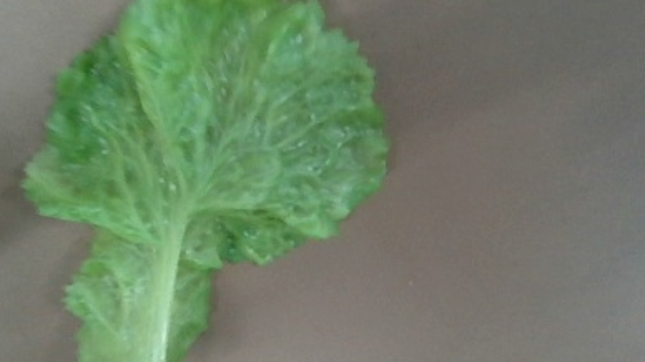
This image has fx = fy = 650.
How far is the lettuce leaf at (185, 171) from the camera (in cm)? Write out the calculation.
Real size: about 13.9 cm
Edge pixels: (70, 310), (320, 10)
Size in pixels = sqrt((320 - 70)^2 + (310 - 10)^2) = 391 px
Depth = focal length * real size / size in pixels = 650 * 13.9 / 391 = 23.1 cm
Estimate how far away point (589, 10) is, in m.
0.239
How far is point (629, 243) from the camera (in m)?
0.296
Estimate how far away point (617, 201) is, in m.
0.283
